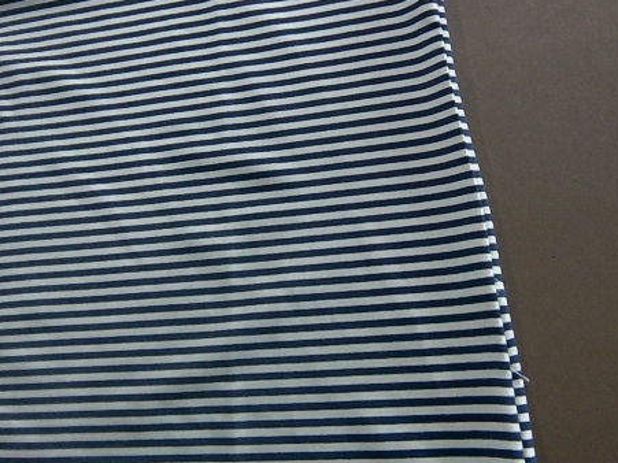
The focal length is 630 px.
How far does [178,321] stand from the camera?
0.284 metres

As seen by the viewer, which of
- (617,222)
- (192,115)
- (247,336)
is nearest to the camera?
(617,222)

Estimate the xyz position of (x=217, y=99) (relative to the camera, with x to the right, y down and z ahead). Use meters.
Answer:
(-0.043, -0.063, 0.301)

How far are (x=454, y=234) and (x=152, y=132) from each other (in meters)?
0.151

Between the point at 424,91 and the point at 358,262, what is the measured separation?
0.082 m

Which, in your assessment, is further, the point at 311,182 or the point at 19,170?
the point at 19,170

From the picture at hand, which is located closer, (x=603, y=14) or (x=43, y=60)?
(x=603, y=14)

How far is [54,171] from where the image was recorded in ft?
1.033

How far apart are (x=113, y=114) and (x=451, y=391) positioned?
0.669 ft

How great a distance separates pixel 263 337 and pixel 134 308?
6.2 cm

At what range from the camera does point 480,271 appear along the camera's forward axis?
252 millimetres

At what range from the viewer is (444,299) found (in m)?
0.257

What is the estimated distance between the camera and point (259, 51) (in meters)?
0.301

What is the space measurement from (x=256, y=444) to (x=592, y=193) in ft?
0.562

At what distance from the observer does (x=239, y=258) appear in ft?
0.928

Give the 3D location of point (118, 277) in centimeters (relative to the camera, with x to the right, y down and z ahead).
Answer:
(-8.6, 2.1, 29.6)

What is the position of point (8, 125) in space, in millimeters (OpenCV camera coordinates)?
(-150, -54, 327)

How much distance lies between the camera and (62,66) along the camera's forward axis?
327 millimetres

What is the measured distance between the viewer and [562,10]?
26.9 centimetres

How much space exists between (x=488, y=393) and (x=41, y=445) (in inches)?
7.58

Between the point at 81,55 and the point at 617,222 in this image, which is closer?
the point at 617,222

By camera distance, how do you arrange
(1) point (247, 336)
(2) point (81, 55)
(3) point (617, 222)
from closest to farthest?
(3) point (617, 222) < (1) point (247, 336) < (2) point (81, 55)

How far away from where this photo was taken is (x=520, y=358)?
24.8 cm
